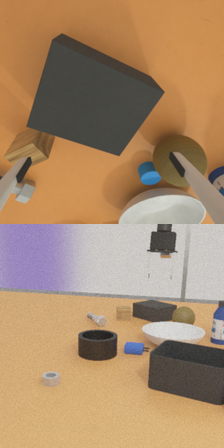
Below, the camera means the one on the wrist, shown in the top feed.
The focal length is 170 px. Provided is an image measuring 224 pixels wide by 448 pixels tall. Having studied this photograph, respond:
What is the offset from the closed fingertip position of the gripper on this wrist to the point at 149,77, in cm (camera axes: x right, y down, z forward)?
(5.0, -6.6, 10.9)

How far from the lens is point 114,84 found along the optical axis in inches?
6.35

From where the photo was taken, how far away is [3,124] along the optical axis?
23.0 cm

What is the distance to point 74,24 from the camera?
17.5 centimetres

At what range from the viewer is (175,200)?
355mm

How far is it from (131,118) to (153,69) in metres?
0.071

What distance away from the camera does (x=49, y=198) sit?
32.6 centimetres

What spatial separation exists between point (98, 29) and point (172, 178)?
0.202 metres

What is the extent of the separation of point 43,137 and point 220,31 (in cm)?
25.0

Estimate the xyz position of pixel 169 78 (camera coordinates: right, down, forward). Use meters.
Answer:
(0.073, -0.043, 0.217)

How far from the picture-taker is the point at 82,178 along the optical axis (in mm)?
304

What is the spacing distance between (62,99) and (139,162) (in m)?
0.191

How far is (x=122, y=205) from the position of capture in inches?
14.14

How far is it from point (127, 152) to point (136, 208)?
0.165 meters

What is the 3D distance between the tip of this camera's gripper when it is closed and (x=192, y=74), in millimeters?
181

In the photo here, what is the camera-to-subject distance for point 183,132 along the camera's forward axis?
0.266m

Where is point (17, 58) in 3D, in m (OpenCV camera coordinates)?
(-0.109, -0.061, 0.187)

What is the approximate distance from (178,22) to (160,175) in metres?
0.192

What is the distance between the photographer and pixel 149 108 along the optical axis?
0.179m

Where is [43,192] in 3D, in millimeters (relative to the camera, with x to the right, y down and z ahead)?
(-132, 155, 315)
